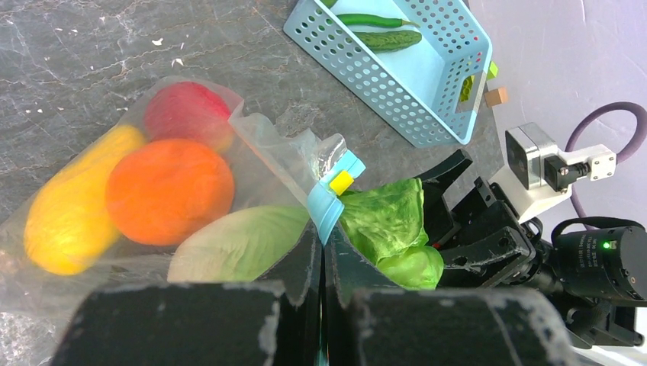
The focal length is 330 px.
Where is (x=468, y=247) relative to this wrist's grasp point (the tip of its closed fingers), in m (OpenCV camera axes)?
(0.106, 0.029, 0.095)

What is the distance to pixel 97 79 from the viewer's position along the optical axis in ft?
0.955

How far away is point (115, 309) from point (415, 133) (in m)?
0.481

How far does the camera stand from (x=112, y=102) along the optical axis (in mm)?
296

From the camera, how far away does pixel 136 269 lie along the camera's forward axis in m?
0.280

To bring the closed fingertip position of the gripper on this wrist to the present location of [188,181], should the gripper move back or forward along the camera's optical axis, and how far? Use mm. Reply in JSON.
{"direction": "forward", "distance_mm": 92}

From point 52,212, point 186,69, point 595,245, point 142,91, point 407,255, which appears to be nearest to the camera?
point 407,255

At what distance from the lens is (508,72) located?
0.656 m

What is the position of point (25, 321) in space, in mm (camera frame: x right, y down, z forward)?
(-231, 105, 249)

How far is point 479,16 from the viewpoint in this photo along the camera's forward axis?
675mm

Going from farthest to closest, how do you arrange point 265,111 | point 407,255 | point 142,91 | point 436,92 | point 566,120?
point 566,120 > point 436,92 > point 265,111 > point 142,91 > point 407,255

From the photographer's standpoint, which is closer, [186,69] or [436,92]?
[186,69]

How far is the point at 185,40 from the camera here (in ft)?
1.106

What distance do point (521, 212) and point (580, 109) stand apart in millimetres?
460

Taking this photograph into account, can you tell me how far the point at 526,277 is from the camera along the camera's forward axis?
256 millimetres

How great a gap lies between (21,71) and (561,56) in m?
0.751

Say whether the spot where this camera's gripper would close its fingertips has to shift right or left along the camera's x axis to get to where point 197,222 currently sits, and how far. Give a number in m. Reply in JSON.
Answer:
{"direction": "left", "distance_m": 0.093}

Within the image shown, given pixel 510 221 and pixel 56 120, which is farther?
pixel 56 120

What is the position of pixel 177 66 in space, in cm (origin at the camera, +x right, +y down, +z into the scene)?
(-15.3, -11.8, 33.1)

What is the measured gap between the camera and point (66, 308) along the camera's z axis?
263 millimetres

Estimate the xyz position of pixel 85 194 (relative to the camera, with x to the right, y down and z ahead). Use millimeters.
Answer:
(-174, 7, 234)

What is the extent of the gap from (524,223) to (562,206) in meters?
0.480

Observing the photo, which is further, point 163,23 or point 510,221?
point 163,23

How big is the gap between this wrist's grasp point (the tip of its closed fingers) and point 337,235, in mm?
29

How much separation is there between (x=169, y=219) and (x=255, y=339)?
23.4 centimetres

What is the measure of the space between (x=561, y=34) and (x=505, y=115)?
6.53 inches

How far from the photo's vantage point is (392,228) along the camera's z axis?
0.549ft
